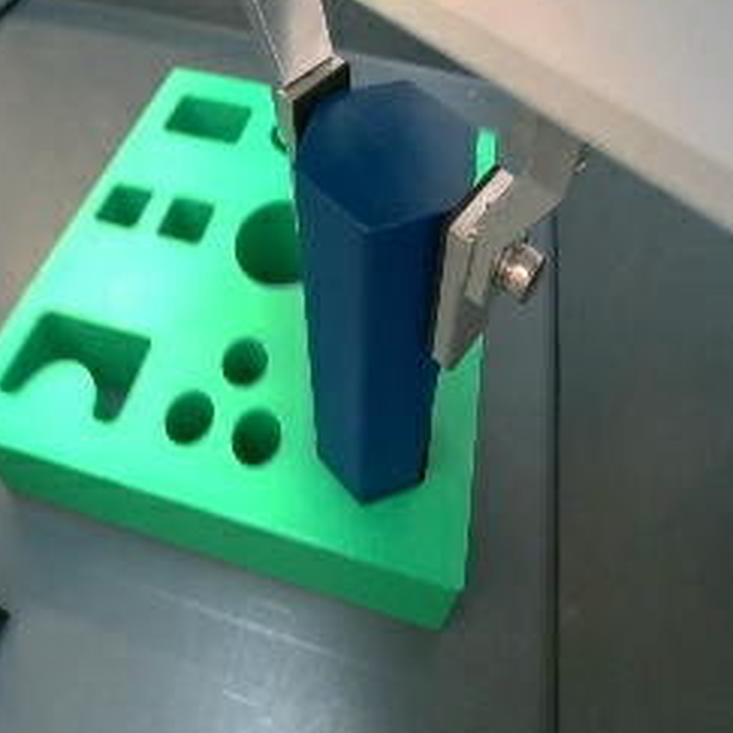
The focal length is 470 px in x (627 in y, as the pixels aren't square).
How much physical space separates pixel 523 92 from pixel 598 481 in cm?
18.9

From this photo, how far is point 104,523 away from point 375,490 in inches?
5.68

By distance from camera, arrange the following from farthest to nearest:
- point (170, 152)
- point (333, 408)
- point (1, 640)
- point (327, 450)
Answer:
1. point (170, 152)
2. point (1, 640)
3. point (327, 450)
4. point (333, 408)

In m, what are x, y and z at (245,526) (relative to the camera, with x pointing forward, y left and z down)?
(0.185, 0.048, 0.047)

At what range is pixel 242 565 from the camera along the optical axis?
218 millimetres

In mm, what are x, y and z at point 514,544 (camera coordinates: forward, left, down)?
(235, -74, 67)

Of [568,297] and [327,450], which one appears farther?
[568,297]

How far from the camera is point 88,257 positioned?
244mm

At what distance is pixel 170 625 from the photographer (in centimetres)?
21.1

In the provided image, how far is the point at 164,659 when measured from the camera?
20.5cm

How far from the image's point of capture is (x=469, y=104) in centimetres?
41.0

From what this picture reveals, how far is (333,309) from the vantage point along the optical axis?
133 millimetres

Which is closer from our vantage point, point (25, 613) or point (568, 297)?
point (25, 613)

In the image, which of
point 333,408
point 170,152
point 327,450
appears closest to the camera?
point 333,408

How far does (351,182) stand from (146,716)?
0.615ft

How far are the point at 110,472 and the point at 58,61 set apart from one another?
378 millimetres

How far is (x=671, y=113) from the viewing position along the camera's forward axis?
0.207ft

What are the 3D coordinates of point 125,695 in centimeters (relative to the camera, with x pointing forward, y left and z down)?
(19.8, 10.3, 10.6)

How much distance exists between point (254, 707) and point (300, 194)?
0.165 m

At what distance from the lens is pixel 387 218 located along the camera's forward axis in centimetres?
10.9

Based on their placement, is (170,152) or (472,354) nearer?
(472,354)

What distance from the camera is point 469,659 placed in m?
0.210

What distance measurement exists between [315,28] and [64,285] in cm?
18.0
